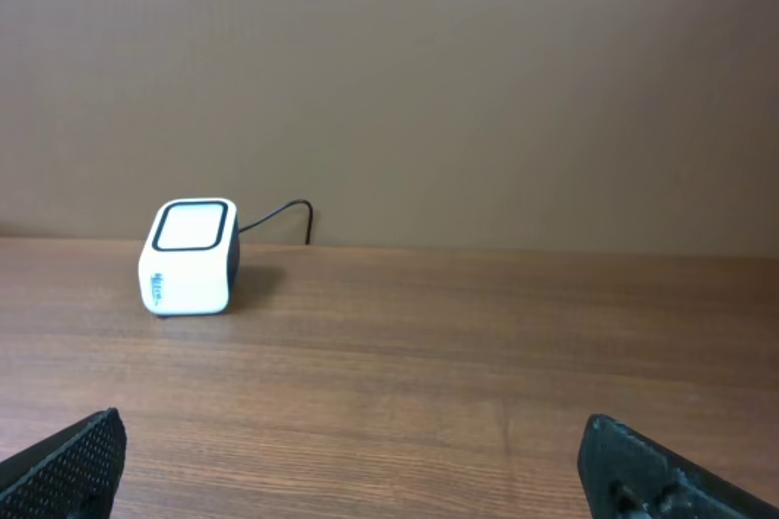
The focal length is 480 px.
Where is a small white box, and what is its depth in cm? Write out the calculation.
Location: (189, 260)
Opposite edges: (141, 256), (238, 256)
Apparent span = 238 − 141 = 97 px
Physical span ≈ 9.6 cm
Distance from the camera = focal length × physical span / apparent span = 480 × 9.6 / 97 = 47.5 cm
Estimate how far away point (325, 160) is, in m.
0.595
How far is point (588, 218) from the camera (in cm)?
58.9
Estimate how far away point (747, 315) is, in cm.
47.1
